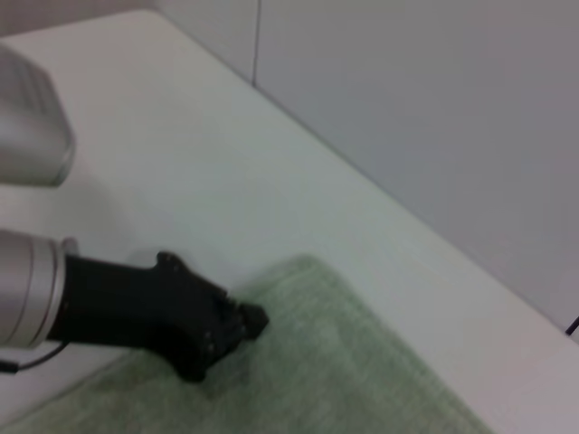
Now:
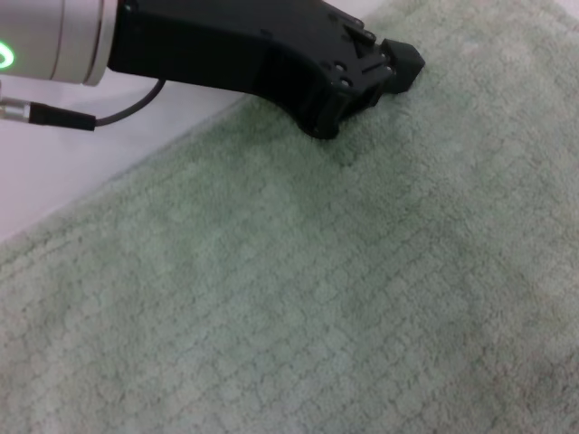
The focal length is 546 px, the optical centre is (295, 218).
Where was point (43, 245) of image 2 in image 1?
out of view
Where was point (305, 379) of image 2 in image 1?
out of view
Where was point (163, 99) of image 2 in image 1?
[63, 350]
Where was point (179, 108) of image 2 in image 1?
[76, 359]
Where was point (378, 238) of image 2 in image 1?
out of view
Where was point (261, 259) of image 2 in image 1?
out of view
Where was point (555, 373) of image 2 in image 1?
out of view
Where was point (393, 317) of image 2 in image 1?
out of view
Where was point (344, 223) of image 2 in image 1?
out of view
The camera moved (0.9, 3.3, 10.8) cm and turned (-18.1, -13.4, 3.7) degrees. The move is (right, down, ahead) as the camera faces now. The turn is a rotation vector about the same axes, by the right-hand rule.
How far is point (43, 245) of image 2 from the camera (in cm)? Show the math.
Same point in image 1: out of view, so can't triangulate
Depth by eye ≈ 24.2 cm
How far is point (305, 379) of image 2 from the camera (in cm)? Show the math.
Same point in image 1: out of view, so can't triangulate
Depth by eye ≈ 21.0 cm
